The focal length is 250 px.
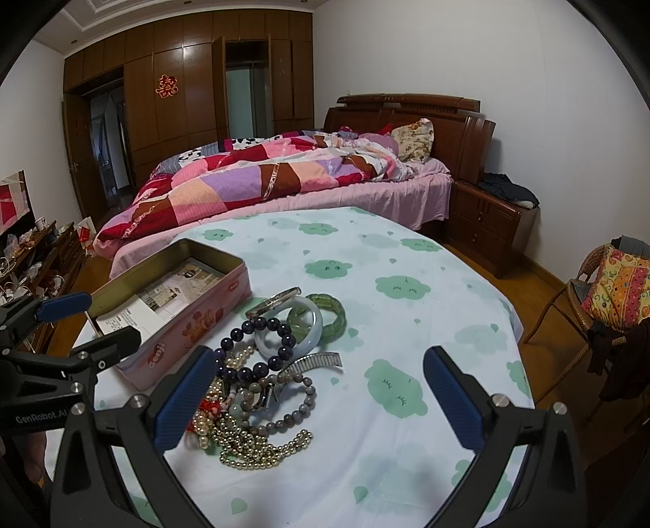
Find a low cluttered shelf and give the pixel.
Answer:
(32, 259)

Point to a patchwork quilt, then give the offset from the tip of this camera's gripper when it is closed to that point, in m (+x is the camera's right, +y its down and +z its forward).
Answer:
[260, 179], offset (-0.243, -0.450, 0.849)

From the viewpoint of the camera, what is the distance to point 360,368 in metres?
0.220

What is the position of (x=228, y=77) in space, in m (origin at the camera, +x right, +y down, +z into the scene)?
(-1.371, -3.079, 2.741)

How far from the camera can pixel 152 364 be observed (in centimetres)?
19.3

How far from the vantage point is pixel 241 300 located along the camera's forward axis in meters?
0.303

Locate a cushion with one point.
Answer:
(609,292)

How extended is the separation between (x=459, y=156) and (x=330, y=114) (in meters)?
1.791

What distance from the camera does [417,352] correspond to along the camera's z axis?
8.91 inches

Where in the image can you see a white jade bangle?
[316,327]

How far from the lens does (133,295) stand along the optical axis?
0.960 ft

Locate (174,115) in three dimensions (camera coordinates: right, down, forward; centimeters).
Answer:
(-177.4, -200.3, 223.1)

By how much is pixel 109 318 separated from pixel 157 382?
0.140 metres

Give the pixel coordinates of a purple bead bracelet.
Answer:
(260, 345)

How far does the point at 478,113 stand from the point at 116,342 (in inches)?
81.86

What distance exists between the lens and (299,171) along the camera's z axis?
3.558 feet

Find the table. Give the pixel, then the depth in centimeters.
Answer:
[406,259], 35.6 centimeters

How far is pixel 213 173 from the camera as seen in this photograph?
95.7 cm

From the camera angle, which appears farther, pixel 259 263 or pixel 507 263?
pixel 507 263

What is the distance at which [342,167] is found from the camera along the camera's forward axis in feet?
3.972

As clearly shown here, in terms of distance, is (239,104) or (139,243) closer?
(139,243)

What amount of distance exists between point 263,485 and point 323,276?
0.261m

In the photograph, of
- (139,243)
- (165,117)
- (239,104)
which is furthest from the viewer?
(239,104)
